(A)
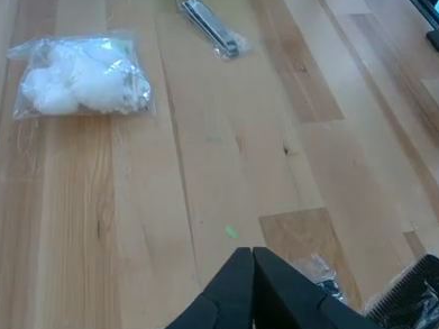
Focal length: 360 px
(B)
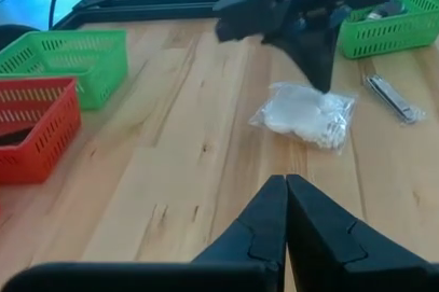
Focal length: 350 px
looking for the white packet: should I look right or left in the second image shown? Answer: right
